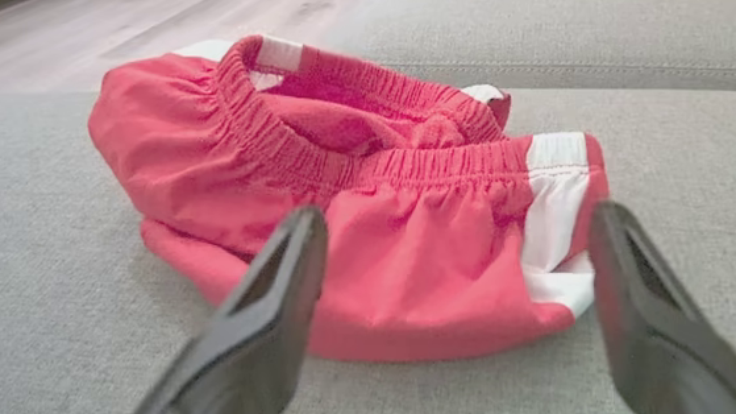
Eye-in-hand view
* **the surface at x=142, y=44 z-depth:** 1953 millimeters
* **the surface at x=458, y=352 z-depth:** 212 millimeters
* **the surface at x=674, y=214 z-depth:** 278 millimeters
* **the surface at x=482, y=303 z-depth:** 204 millimeters
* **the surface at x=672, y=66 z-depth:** 564 millimeters
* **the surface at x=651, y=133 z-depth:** 350 millimeters
